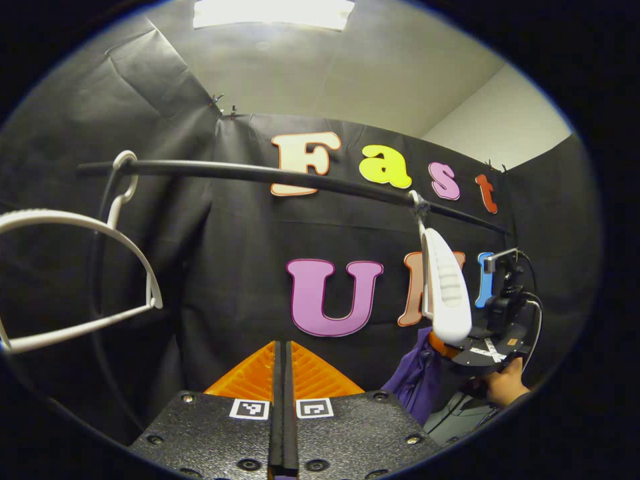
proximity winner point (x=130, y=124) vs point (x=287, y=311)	point (x=130, y=124)
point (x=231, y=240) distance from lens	590 mm
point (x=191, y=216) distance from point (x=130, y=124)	345 mm
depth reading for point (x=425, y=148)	941 mm
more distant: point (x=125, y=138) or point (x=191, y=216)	point (x=191, y=216)
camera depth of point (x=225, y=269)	552 mm
